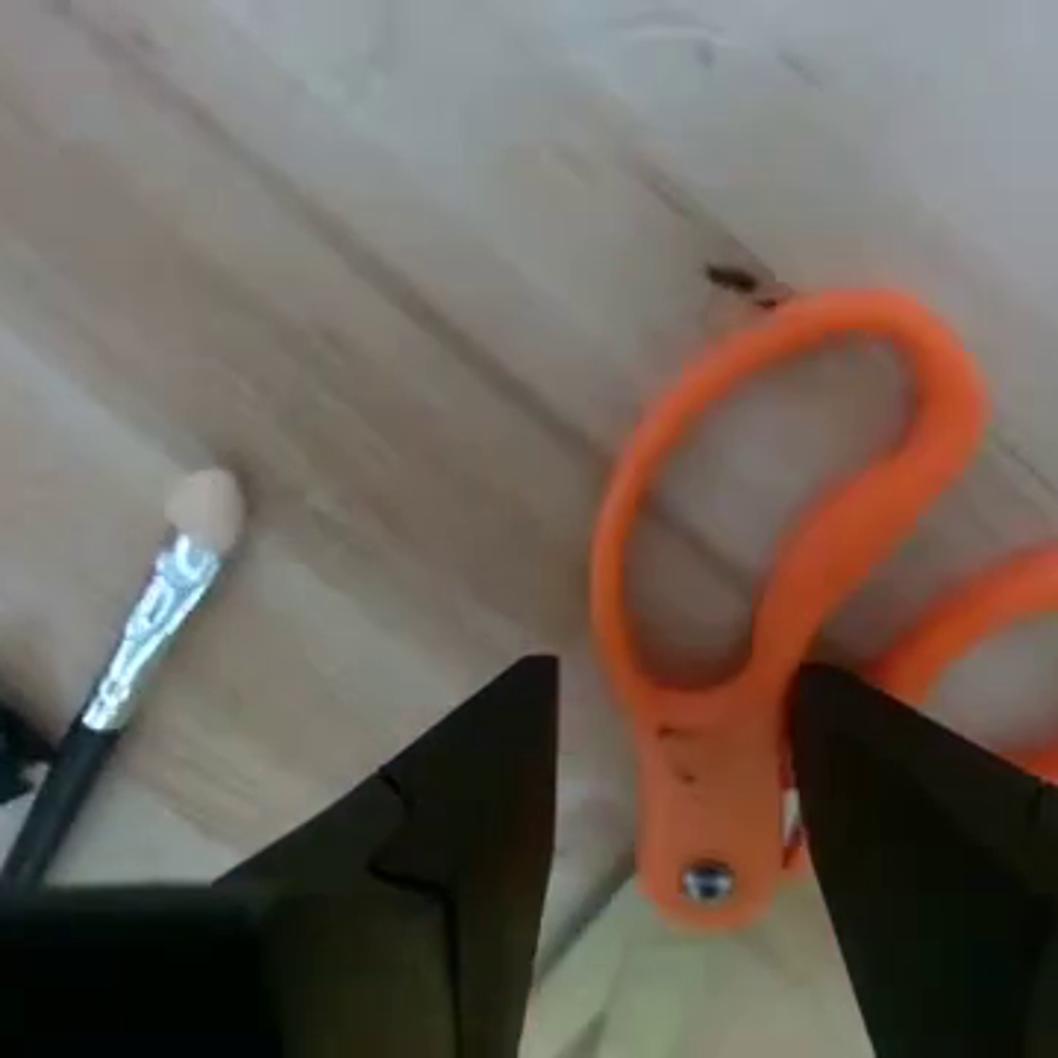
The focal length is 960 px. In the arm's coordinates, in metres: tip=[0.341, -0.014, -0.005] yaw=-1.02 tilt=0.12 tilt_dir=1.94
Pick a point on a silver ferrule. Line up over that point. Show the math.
Silver ferrule: pixel (186, 559)
Spot straight below the gripper: (684, 689)
Gap right in the picture ≈ -0.060 m
Gap up in the picture ≈ 0.012 m
Picture right, in the arm's axes = (cos(yaw), sin(yaw)) = (cos(-1.02), sin(-1.02)) = (0.523, -0.852)
Picture up, in the arm's axes = (-sin(yaw), cos(yaw)) = (0.852, 0.523)
Move = gap right × picture right + gap up × picture up = -0.060 × (0.523, -0.852) + 0.012 × (0.852, 0.523) = (-0.021, 0.057) m
Goal = tip + move = (0.341, -0.014) + (-0.021, 0.057) = (0.320, 0.043) m
Length of the move = √((-0.021)² + 0.057²) = 0.061 m
Lined up to begin with (within 0.02 m)? 0.061 ≥ 0.02, so no
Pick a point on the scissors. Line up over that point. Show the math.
Scissors: pixel (721, 850)
Spot straight below the gripper: (684, 689)
Gap right in the picture ≈ 0.005 m
Gap up in the picture ≈ -0.022 m
Picture right, in the arm's axes = (cos(yaw), sin(yaw)) = (cos(-1.02), sin(-1.02)) = (0.523, -0.852)
Picture up, in the arm's axes = (-sin(yaw), cos(yaw)) = (0.852, 0.523)
Move = gap right × picture right + gap up × picture up = 0.005 × (0.523, -0.852) + (-0.022) × (0.852, 0.523) = (-0.016, -0.016) m
Goal = tip + move = (0.341, -0.014) + (-0.016, -0.016) = (0.325, -0.030) m
Length of the move = √((-0.016)² + (-0.016)²) = 0.023 m
Lined up to begin with (within 0.02 m)? 0.023 ≥ 0.02, so no
